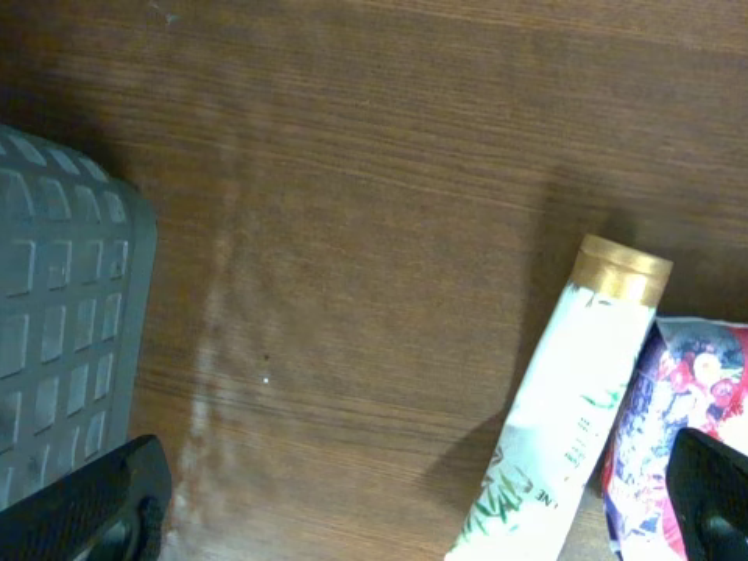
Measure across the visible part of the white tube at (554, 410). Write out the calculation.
Actual size ≈ 5.8 cm
Opposite edges: (515, 393), (608, 433)
Size in pixels = √((608 − 515)² + (433 − 393)²) = 101 px
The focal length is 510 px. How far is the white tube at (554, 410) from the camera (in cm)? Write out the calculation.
Depth = focal length × actual size / size in pixels = 510 × 5.8 / 101 = 29.3 cm
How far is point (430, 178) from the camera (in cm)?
30.9
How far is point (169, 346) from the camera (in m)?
0.340
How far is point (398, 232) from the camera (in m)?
0.314
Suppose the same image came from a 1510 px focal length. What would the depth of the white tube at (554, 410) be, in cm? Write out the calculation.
Depth = focal length × actual size / size in pixels = 1510 × 5.8 / 101 = 86.7 cm
